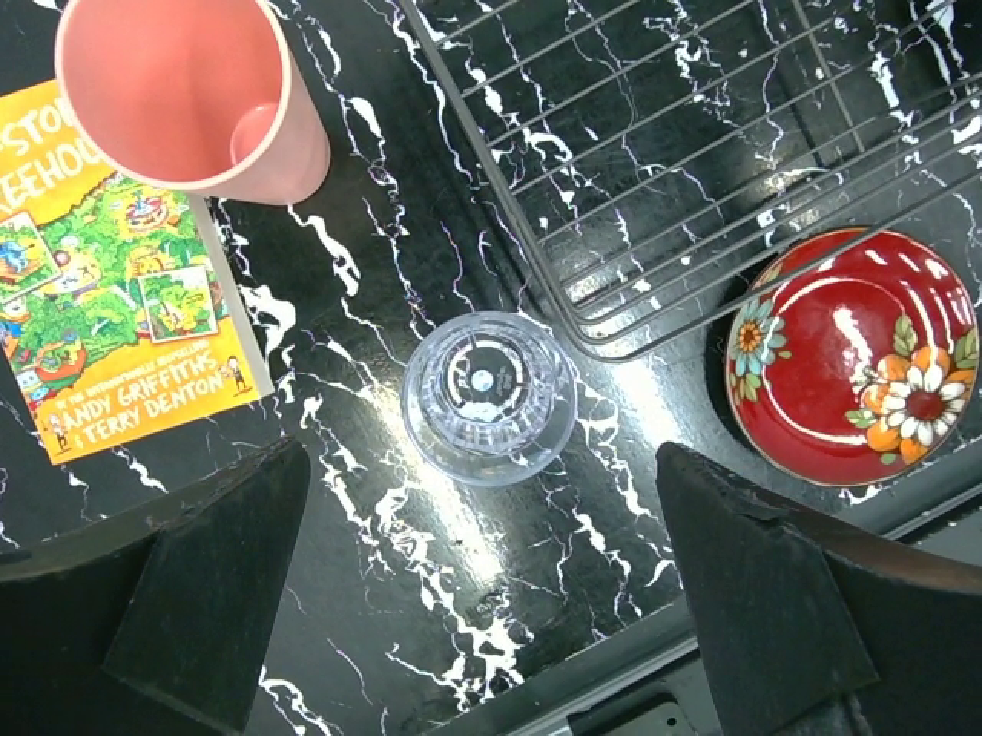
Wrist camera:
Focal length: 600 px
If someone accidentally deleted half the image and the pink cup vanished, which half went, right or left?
Left.
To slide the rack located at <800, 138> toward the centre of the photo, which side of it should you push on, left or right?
Right.
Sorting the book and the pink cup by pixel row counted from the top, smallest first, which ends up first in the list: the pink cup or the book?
The pink cup.
